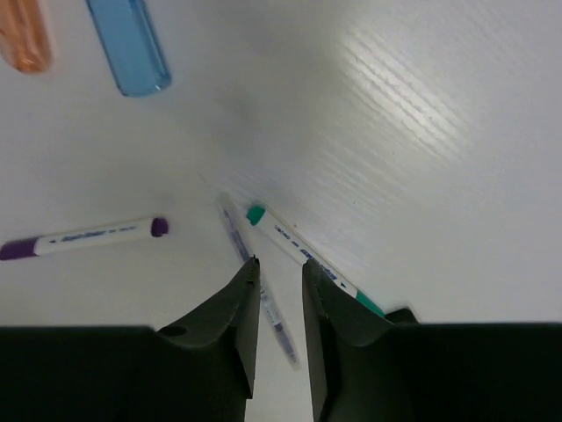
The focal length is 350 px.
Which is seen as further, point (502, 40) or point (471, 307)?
point (471, 307)

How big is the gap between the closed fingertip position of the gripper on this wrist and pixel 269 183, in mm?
70

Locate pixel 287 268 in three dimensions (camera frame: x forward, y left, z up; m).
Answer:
(0.233, 0.000, -0.036)

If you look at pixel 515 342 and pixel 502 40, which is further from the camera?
pixel 502 40

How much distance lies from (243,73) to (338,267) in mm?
132

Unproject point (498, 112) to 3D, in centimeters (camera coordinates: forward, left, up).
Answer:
(17.8, -11.0, 5.4)

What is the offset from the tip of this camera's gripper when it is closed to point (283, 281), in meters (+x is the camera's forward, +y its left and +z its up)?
(0.089, 0.000, -0.024)

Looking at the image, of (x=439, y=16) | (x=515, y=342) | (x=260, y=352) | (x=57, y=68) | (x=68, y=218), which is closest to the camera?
(x=515, y=342)

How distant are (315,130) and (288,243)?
0.074 metres

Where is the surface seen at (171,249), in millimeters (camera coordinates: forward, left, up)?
(231, 77, -23)

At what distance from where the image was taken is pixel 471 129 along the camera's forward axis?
183 millimetres

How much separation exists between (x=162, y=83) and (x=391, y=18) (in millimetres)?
116

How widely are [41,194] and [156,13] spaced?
136 millimetres

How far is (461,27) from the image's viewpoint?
162 mm

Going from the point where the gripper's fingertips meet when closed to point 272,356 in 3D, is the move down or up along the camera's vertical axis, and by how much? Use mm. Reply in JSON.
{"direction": "down", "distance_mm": 90}

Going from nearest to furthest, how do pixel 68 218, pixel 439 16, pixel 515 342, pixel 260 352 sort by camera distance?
pixel 515 342, pixel 439 16, pixel 68 218, pixel 260 352

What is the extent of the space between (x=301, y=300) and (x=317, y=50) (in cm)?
16.0

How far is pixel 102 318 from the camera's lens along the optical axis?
26.5cm

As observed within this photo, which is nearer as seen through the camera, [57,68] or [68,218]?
[57,68]

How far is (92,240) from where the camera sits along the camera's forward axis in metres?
0.227

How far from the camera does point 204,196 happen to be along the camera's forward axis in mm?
211

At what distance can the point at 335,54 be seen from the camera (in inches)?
6.71

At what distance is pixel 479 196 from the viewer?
7.88 inches

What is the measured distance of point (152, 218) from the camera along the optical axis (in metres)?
0.220

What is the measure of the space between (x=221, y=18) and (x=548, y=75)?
0.163 m

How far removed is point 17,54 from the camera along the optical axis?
17.1cm

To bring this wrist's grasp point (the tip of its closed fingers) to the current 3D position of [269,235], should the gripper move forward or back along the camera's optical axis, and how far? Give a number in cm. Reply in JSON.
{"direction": "forward", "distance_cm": 7.2}
